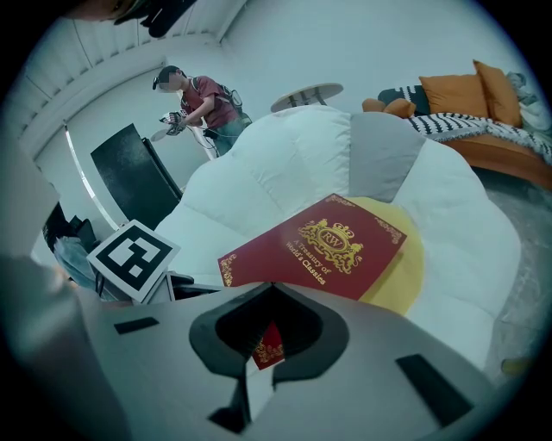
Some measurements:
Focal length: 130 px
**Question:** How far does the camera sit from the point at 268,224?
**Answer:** 38.4cm.

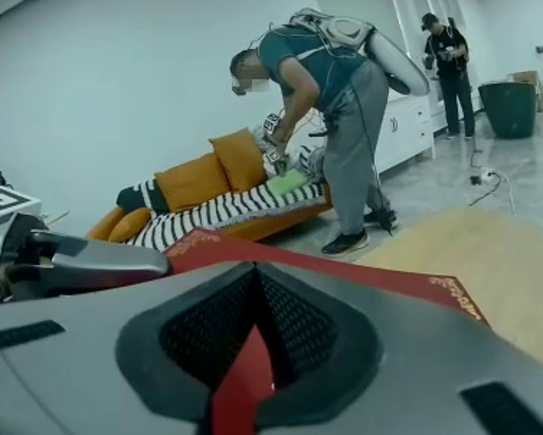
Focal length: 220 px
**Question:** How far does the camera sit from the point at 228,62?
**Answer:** 150.3cm.

